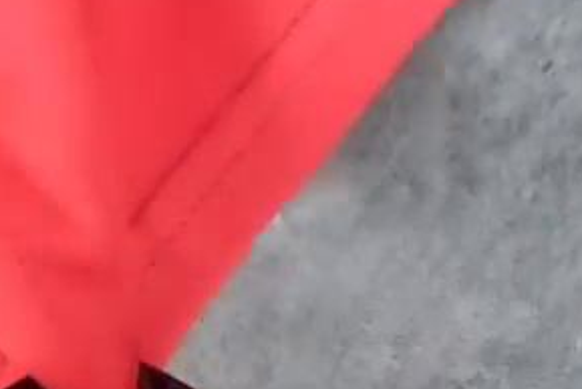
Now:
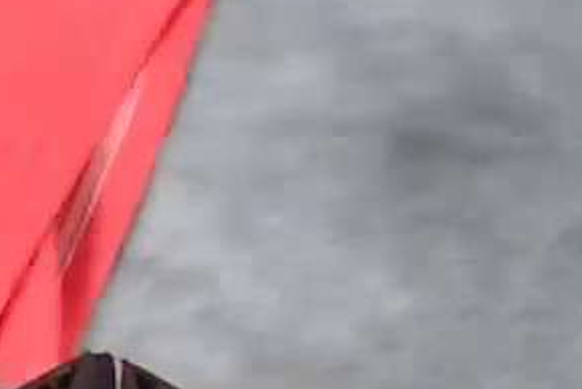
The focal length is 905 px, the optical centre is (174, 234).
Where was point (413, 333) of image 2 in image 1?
[373, 227]
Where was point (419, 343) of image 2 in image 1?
[380, 240]
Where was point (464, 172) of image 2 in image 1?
[466, 13]
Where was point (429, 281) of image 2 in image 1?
[401, 160]
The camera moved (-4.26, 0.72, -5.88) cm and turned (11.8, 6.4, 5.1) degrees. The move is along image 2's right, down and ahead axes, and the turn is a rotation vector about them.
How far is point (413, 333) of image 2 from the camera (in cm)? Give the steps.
Same point in image 1: (373, 227)
Lens distortion: small
Without the rotation = (373, 227) rotated by (-11.8, -6.4, -5.1) degrees = (278, 401)
Disparity in x = 278 - 413 = -135 px
Pixels from centre = 278 - 174 = 104 px
Depth = (focal length · move right - pixels from centre · move ahead) / disparity = (905 · (-4.26) - 104 · (-5.88)) / (-135) = (-3855.3 - (-611.52)) / (-135) = -3243.78 / (-135) = 24.0 cm
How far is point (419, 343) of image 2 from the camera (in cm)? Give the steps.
Same point in image 1: (380, 240)
Lens distortion: small
Without the rotation = (380, 240) rotated by (-11.8, -6.4, -5.1) degrees = (287, 413)
Disparity in x = 287 - 419 = -132 px
Pixels from centre = 287 - 174 = 113 px
Depth = (focal length · move right - pixels from centre · move ahead) / disparity = (905 · (-4.26) - 113 · (-5.88)) / (-132) = (-3855.3 - (-664.44)) / (-132) = -3190.86 / (-132) = 24.2 cm
